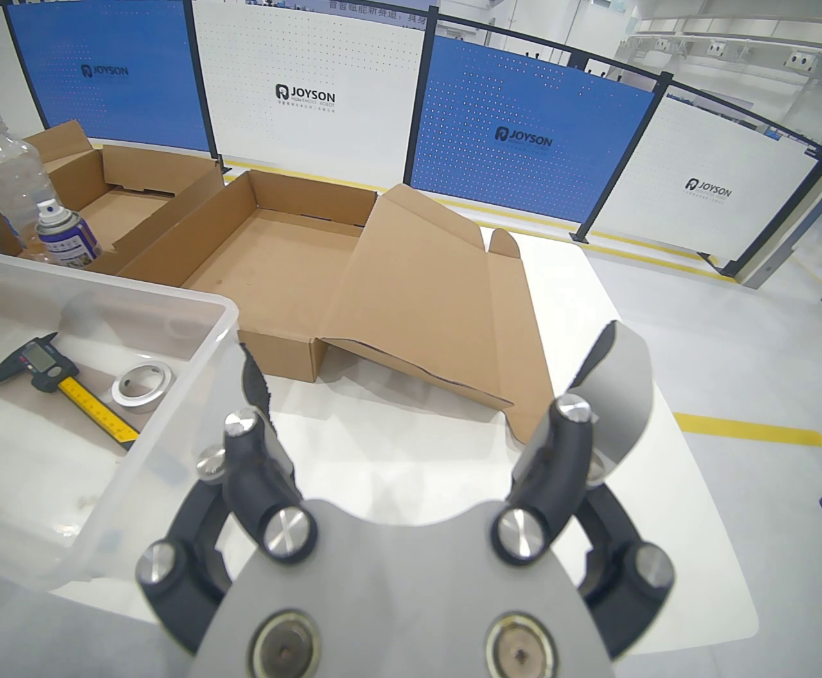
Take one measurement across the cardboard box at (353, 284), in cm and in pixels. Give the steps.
Real size ≈ 48.0 cm
Opposite edges: (164, 234), (538, 333)
Apparent size = sqrt((538 - 164)^2 + (333 - 234)^2) = 387 px
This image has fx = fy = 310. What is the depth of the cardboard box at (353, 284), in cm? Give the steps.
Depth = focal length * real size / apparent size = 310 * 48.0 / 387 = 38.4 cm
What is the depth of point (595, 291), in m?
0.51
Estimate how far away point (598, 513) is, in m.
0.08
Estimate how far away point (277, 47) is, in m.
1.82
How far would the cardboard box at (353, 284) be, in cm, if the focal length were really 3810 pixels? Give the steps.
Depth = focal length * real size / apparent size = 3810 * 48.0 / 387 = 472.6 cm
